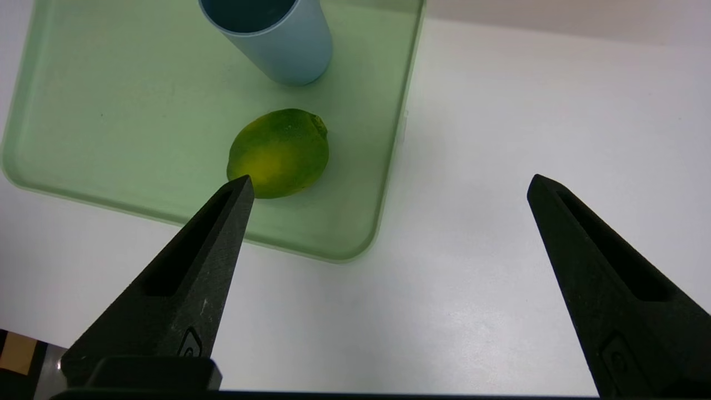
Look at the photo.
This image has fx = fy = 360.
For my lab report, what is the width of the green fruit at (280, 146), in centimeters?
roughly 7.6 centimeters
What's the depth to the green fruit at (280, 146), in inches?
Estimated at 10.4 inches.
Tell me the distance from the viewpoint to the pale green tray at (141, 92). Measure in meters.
About 0.348 meters from the camera.
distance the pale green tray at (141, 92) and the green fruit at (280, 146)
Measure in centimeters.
Straight line: 18.7 centimeters.
